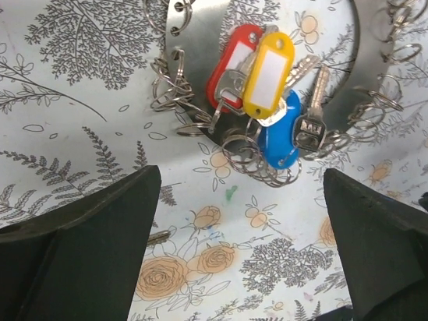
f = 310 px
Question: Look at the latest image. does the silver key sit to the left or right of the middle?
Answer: right

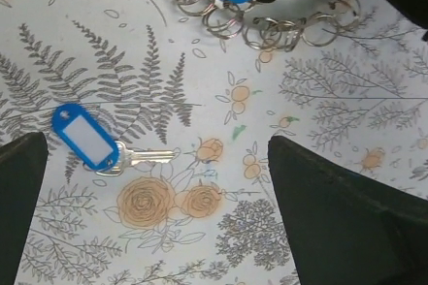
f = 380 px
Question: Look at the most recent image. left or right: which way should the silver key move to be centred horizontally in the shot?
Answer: right

